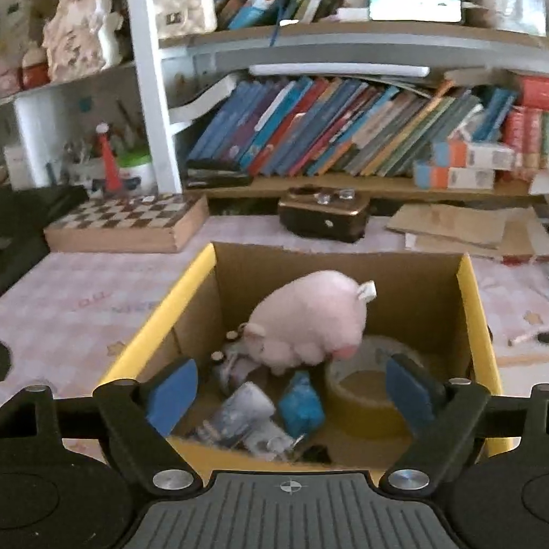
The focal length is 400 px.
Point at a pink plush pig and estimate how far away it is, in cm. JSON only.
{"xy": [310, 322], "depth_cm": 31.1}
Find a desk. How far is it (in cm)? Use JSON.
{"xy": [76, 308], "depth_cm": 50.8}
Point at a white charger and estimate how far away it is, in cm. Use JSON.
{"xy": [268, 439], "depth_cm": 29.6}
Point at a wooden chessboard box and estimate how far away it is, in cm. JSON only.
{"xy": [127, 225], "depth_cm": 62.5}
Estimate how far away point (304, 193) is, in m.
0.647
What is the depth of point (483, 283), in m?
0.492
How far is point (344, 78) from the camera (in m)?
0.670
